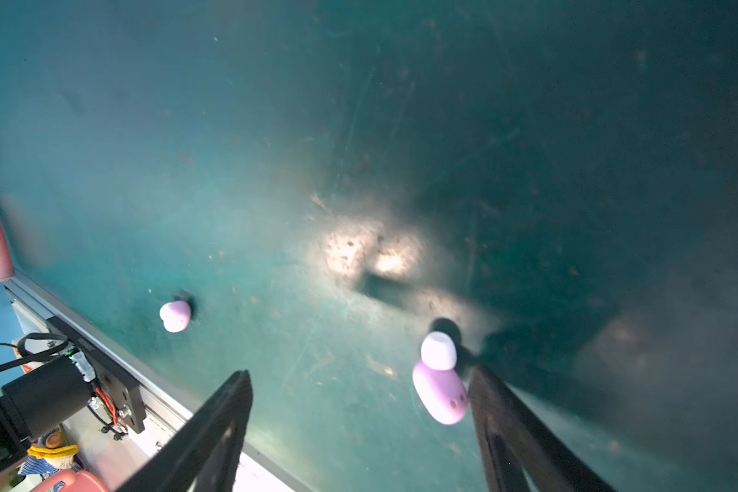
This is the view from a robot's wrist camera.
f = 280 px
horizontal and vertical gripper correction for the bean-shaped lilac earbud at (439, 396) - Right: 32 millimetres, down: 9 millimetres.
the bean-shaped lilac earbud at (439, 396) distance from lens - 99 millimetres.
